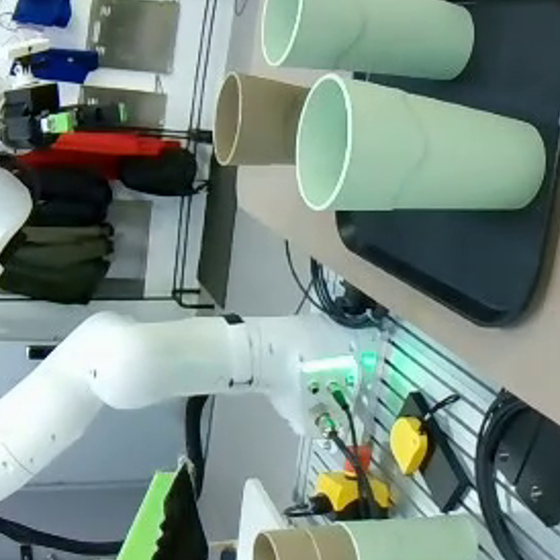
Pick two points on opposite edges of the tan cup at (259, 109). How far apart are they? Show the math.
Physical span ≈ 7.7 cm
Opposite edges: (249, 163), (265, 79)
Span in the image = sqrt((265 - 249)^2 + (163 - 79)^2) = 86 px
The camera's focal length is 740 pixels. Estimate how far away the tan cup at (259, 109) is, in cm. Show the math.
Depth = focal length * physical span / span in the image = 740 * 7.7 / 86 = 66.3 cm
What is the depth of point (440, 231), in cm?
63.2
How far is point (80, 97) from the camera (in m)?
3.88
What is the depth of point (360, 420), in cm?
104.2
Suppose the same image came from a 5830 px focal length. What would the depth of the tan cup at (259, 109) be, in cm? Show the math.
Depth = focal length * physical span / span in the image = 5830 * 7.7 / 86 = 522.0 cm
